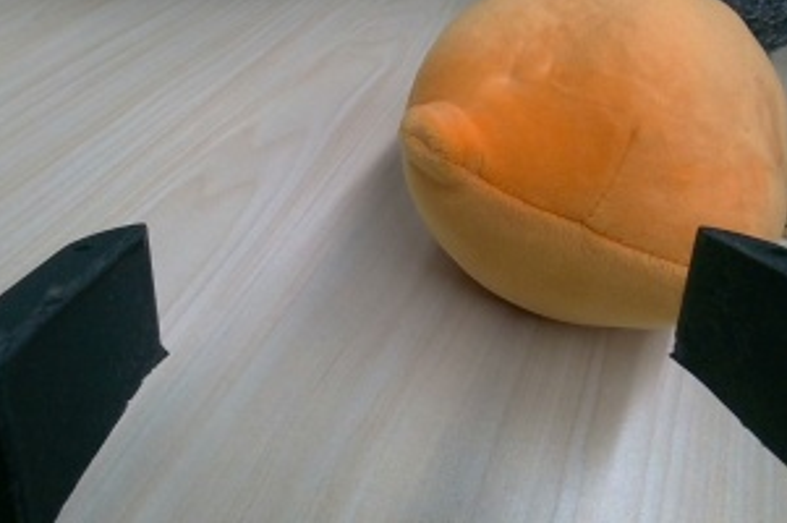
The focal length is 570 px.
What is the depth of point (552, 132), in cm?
15.1
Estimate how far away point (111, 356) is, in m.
0.079
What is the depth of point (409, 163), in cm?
17.1
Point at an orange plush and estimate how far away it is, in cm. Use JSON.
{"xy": [594, 126], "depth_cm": 14.7}
